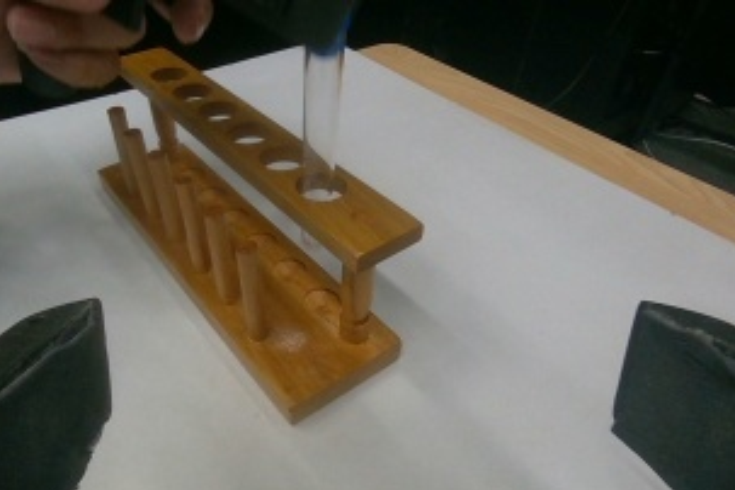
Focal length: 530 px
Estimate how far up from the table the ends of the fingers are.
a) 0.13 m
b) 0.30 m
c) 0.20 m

a

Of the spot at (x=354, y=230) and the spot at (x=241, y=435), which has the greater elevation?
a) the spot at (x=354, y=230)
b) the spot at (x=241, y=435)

a

